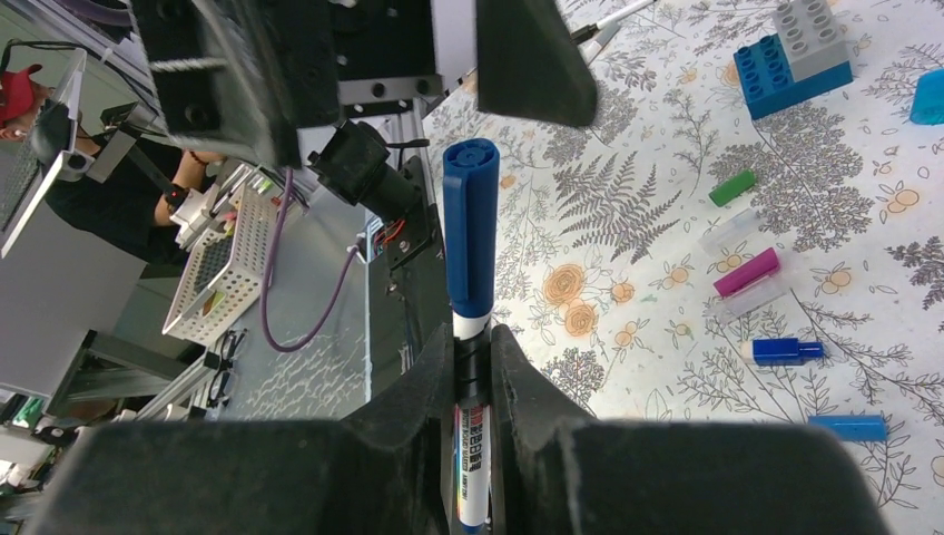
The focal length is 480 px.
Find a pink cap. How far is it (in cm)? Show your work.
Position in the image: (746, 272)
Opposite edges: (718, 293), (777, 256)
Size in pixels = sqrt((777 - 718)**2 + (293 - 256)**2) = 70 px
Actual size ~ 4.1 cm
Distance = focal length * actual size / size in pixels = 480 * 4.1 / 70 = 28.1 cm
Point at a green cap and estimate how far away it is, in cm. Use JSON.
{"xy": [731, 187], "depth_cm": 34.5}
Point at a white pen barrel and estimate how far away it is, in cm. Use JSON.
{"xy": [473, 446], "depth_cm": 13.8}
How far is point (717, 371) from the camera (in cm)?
29.7
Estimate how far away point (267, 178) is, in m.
0.989
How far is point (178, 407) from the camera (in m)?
0.832
